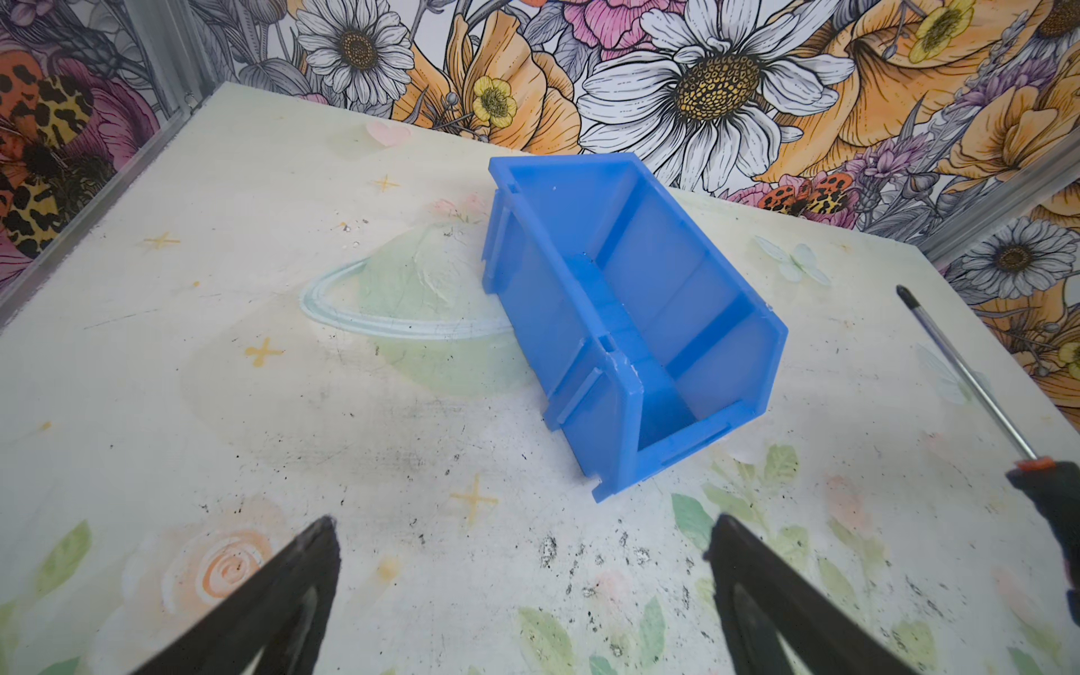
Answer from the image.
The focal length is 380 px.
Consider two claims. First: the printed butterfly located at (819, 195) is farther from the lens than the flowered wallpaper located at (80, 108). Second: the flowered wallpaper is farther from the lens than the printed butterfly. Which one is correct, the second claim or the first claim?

the first claim

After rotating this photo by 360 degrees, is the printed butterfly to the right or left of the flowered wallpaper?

right

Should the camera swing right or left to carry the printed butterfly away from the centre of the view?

left

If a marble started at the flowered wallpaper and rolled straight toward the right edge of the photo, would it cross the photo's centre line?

yes

